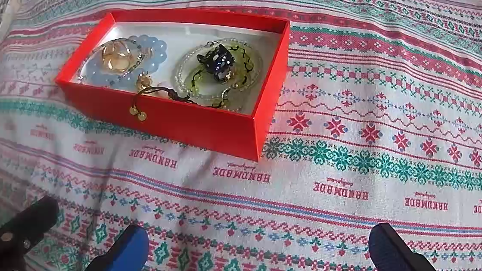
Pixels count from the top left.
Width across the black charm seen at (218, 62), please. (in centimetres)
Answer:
I'd say 2.3 cm.
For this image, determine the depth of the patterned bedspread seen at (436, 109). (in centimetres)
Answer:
The camera is 20.4 cm from the patterned bedspread seen at (436, 109).
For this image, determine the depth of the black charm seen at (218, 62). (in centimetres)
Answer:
It's about 17.3 cm away.
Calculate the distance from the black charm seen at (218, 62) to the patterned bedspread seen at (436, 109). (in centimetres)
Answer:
approx 19.4 cm
